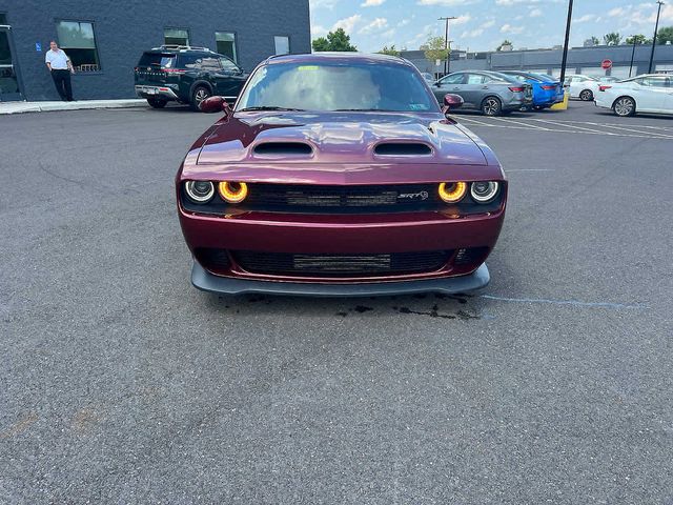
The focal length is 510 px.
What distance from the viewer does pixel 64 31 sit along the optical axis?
55.5 ft

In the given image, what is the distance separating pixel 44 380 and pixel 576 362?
8.25 feet

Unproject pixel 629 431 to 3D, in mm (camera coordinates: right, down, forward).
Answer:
(1151, 705, 1999)

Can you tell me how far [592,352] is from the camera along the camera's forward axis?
2.58 meters

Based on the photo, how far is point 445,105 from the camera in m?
4.28

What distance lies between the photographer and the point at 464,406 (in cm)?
216

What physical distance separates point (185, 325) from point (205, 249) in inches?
17.9

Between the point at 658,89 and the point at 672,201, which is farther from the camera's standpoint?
the point at 658,89

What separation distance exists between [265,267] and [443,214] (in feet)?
3.24

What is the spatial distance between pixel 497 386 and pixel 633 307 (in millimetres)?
1364

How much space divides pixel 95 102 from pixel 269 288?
55.3 ft

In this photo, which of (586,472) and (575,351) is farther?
(575,351)

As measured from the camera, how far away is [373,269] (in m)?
2.74

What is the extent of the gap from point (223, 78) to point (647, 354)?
15.3 m

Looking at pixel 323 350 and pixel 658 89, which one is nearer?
pixel 323 350

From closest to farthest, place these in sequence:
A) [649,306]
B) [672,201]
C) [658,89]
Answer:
[649,306] < [672,201] < [658,89]

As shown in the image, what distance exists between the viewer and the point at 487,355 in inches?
101

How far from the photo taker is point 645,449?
1.90 metres

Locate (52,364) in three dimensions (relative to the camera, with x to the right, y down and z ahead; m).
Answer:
(-1.36, 0.54, 2.44)

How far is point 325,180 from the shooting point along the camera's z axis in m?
2.48

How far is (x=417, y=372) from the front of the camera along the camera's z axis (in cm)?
240

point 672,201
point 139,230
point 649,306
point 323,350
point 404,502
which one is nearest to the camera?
point 404,502

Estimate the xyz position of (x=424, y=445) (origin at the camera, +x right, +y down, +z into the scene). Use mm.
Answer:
(333, 733, 1932)
